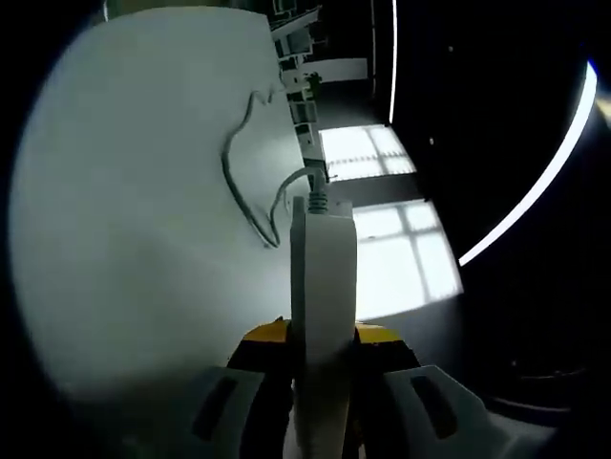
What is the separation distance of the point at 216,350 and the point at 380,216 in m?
3.132

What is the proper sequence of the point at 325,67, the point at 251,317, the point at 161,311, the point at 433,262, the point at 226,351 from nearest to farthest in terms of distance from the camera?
the point at 161,311, the point at 226,351, the point at 251,317, the point at 433,262, the point at 325,67

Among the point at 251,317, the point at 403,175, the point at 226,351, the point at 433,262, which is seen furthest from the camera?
the point at 403,175

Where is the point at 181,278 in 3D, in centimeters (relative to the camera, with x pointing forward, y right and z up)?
(9.4, -8.0, -2.9)

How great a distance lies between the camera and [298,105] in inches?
103.62

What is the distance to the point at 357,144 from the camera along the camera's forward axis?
3.953 metres

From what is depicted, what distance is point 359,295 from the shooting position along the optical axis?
2.533 meters

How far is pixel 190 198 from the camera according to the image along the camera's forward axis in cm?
11.3

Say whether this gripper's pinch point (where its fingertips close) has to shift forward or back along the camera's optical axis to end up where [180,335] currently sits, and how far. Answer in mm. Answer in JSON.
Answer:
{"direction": "back", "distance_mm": 45}

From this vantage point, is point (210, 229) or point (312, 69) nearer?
point (210, 229)

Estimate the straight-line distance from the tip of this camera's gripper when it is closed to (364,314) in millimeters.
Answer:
2576

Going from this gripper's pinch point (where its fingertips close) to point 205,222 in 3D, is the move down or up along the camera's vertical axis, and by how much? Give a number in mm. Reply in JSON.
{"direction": "up", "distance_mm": 56}

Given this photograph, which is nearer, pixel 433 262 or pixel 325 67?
pixel 433 262

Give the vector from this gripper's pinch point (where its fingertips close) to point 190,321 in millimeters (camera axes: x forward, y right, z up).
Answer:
(-33, -74, -4)

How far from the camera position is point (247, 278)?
0.190 metres

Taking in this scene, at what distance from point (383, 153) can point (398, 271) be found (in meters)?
2.443

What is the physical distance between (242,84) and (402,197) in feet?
10.933

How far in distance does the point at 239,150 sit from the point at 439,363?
318.7cm

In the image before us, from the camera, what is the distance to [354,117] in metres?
4.491

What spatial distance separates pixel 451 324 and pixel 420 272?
3.112 ft

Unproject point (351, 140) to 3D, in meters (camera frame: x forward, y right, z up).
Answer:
(4.050, 0.698, 1.955)

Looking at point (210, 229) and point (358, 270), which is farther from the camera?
point (358, 270)

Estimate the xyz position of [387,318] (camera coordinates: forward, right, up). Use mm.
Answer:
(2343, 881, -1168)

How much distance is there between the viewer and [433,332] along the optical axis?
217.5cm

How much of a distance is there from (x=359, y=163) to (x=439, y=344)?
11.145ft

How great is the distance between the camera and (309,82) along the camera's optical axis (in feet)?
8.951

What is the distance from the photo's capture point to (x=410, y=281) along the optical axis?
2.530m
